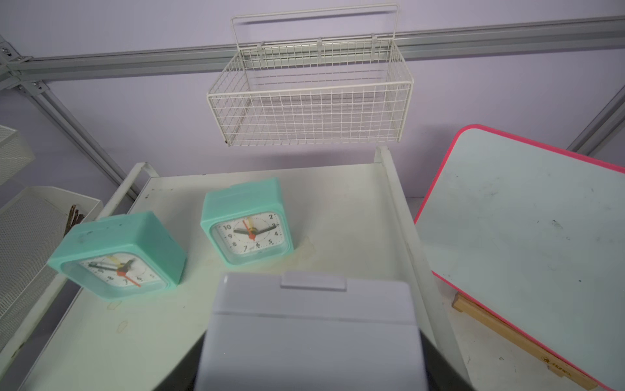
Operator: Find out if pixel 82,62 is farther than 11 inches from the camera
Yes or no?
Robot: Yes.
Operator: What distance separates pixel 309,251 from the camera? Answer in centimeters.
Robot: 19.7 centimeters.
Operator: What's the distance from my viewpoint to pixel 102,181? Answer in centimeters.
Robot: 64.2 centimeters.
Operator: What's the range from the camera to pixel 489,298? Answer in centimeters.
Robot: 39.6 centimeters.
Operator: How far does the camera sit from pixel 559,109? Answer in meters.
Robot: 0.432 meters.
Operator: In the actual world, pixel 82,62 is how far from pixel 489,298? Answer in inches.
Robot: 34.2 inches.
